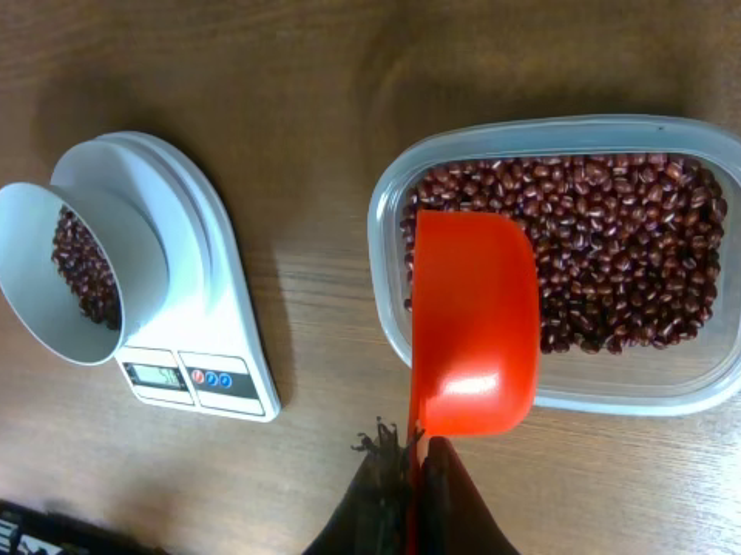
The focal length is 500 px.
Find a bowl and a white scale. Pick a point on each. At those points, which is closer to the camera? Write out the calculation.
Bowl: at (25, 207), depth ≈ 32.0 cm
White scale: at (193, 363), depth ≈ 38.6 cm
Depths: 32.0 < 38.6
Closer: bowl
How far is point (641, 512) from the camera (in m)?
0.30
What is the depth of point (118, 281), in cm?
28.4
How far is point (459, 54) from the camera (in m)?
0.26
